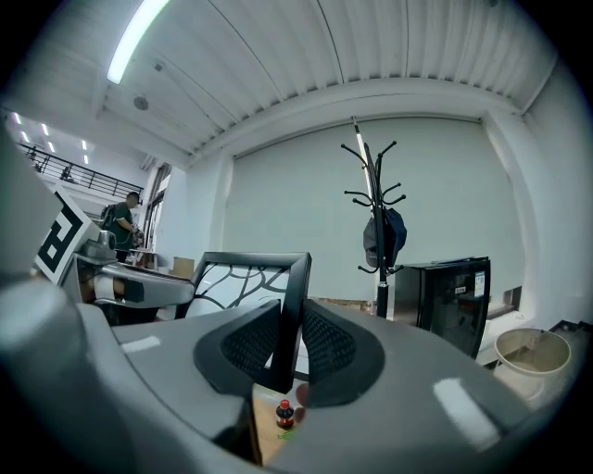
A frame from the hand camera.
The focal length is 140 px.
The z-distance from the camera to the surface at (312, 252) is one hundred fifteen centimetres.
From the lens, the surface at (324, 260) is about one hundred ten centimetres away.
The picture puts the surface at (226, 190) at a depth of one hundred sixty-five centimetres.
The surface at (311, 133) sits one hundred thirty-four centimetres from the camera.
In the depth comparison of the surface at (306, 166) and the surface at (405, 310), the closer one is the surface at (405, 310).
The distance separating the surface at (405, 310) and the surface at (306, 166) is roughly one hundred thirty-five centimetres.
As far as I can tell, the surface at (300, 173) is one hundred thirty centimetres from the camera.
